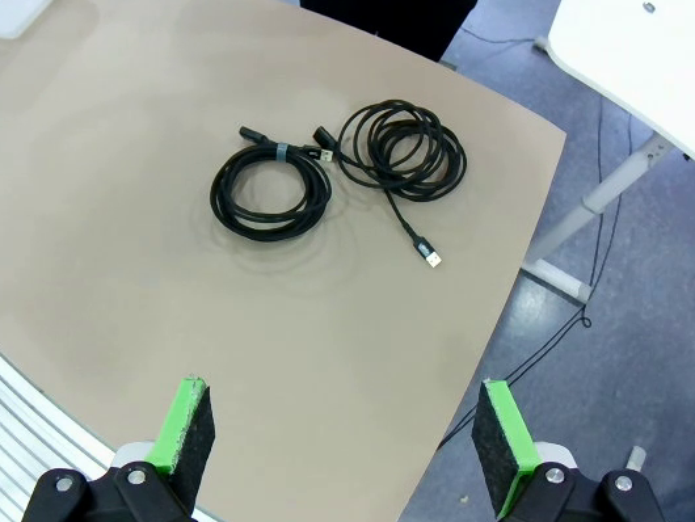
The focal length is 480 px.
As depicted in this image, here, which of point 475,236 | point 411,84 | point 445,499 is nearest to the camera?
point 475,236

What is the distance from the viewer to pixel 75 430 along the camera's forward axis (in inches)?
21.78

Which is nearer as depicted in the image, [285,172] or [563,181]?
[285,172]

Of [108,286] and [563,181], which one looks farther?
[563,181]

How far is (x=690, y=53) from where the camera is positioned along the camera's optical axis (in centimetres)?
69.8

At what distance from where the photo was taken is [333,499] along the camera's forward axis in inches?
16.77

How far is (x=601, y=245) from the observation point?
1.510 m

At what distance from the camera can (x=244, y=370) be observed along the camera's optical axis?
0.460 meters

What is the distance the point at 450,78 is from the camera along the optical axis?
587 millimetres

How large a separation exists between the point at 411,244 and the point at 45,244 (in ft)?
1.407

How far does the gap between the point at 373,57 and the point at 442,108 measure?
117 mm

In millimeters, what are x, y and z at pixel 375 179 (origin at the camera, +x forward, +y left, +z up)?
(523, -32, 91)

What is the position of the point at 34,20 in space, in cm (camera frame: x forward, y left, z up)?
(60.0, 51.9, 40.8)

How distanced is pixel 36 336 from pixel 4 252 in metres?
0.123

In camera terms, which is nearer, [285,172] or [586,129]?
[285,172]

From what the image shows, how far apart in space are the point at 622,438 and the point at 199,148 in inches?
59.42

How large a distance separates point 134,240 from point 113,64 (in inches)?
10.98

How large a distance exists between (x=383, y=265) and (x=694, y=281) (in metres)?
1.639

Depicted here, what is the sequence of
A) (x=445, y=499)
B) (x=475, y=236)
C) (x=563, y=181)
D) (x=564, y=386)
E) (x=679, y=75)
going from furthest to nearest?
(x=563, y=181), (x=564, y=386), (x=445, y=499), (x=679, y=75), (x=475, y=236)

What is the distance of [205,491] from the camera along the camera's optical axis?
1.379 feet

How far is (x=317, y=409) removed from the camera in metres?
0.453

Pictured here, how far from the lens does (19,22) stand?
0.567 m

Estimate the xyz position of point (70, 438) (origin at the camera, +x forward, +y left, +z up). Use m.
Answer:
(0.549, 0.383, -0.247)
